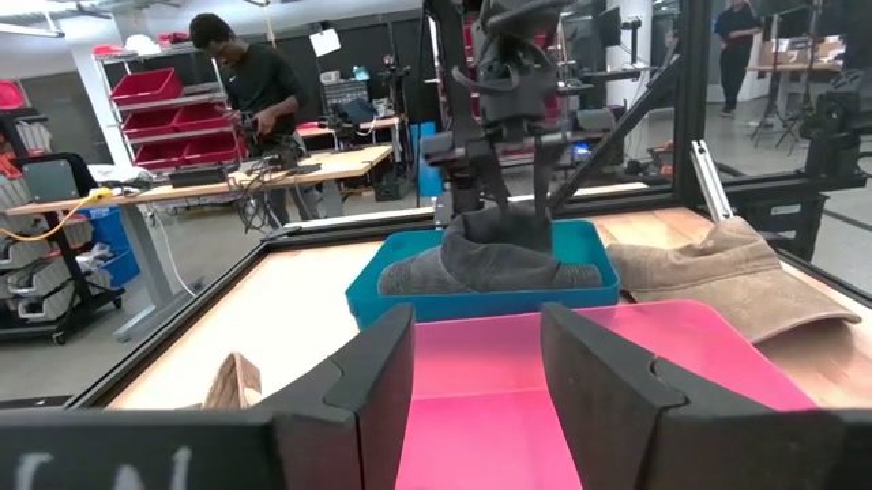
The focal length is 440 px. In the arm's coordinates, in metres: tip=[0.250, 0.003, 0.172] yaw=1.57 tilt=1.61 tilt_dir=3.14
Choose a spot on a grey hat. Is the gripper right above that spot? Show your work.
Grey hat: pixel (492, 255)
Where the gripper would land: below the image
Error right in the image ≈ 0.029 m
Error up in the image ≈ 0.314 m
Image right, in the arm's axes = (cos(yaw), sin(yaw)) = (cos(1.57), sin(1.57)) = (0.001, 1.000)
Image up, in the arm's axes = (-sin(yaw), cos(yaw)) = (-1.000, 0.001)
Move = error right × image right + error up × image up = 0.029 × (0.001, 1.000) + 0.314 × (-1.000, 0.001) = (-0.314, 0.029) m
New position = tip + move = (0.250, 0.003) + (-0.314, 0.029) = (-0.064, 0.032) m
Distance to move = √((-0.314)² + 0.029²) = 0.315 m
Lined up (within 0.02 m)? 0.315 ≥ 0.02, so no
